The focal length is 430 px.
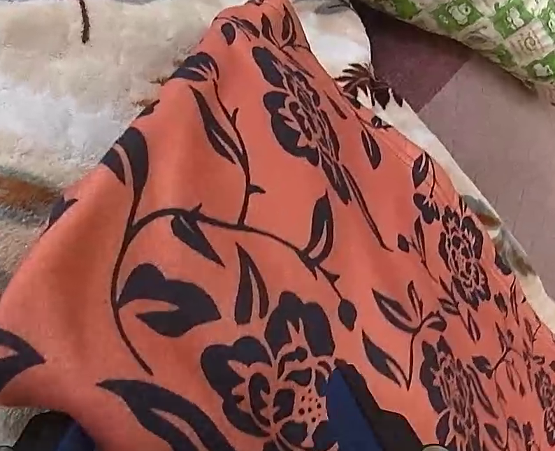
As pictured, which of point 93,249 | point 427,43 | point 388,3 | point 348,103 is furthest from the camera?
point 427,43

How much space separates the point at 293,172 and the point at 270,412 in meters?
0.09

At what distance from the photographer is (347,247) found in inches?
6.81

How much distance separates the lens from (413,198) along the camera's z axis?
273 mm

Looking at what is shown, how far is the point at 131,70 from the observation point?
7.40 inches

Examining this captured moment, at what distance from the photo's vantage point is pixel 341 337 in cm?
15.1

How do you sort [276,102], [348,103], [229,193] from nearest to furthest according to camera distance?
[229,193], [276,102], [348,103]

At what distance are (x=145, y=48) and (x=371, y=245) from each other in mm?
149

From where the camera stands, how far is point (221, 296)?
117 mm

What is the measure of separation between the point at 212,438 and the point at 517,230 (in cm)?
53.6

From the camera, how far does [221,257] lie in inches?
4.78

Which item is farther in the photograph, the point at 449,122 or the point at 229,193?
the point at 449,122

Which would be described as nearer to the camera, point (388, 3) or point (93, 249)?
point (93, 249)

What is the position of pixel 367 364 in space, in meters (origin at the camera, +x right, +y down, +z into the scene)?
(0.035, 0.052, 0.154)

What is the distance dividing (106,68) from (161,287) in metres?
0.12

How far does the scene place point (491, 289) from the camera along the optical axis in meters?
0.32

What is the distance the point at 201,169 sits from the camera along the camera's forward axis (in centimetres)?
12.7

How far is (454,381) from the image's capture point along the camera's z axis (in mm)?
198

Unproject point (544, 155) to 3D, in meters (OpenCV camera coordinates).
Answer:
(0.342, -0.094, 0.463)

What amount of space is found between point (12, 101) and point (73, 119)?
0.03 meters

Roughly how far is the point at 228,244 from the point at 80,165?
0.07m

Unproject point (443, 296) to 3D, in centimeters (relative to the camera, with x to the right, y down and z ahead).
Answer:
(10.4, 4.2, 24.9)

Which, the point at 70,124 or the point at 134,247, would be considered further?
the point at 70,124
